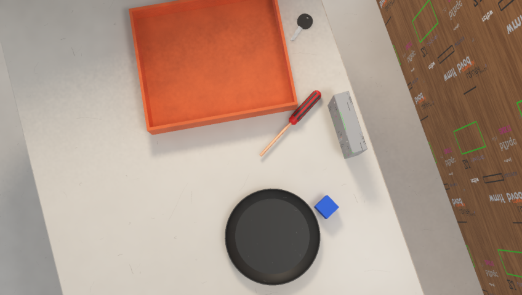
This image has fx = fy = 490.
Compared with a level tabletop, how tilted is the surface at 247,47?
0°.
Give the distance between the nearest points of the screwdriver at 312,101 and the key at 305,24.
9.2 cm.
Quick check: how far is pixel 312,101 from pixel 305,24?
13.4 cm.
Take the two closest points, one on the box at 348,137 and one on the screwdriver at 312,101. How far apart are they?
1.5 cm.
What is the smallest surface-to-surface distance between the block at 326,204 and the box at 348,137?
6.5 cm.
